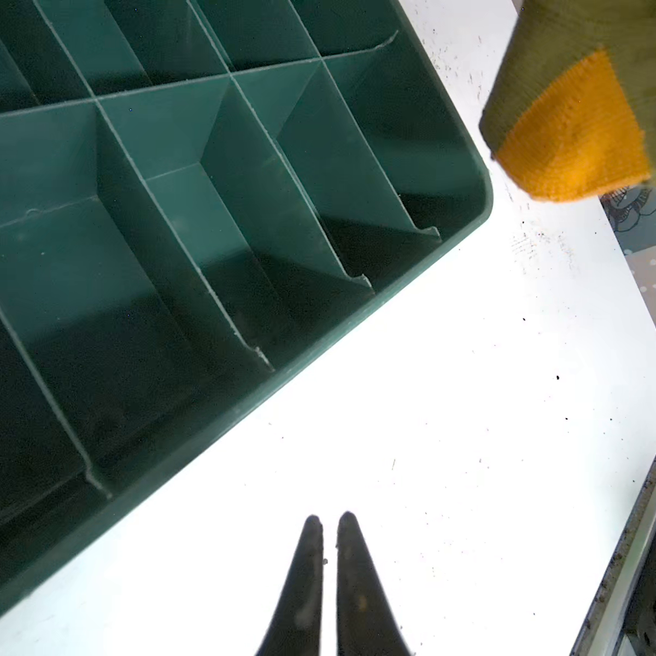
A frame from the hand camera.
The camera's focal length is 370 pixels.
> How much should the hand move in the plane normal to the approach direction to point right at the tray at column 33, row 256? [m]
You'd move 0.135 meters left and 0.036 meters up.
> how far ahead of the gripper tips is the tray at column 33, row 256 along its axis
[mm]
I'd say 105 millimeters.
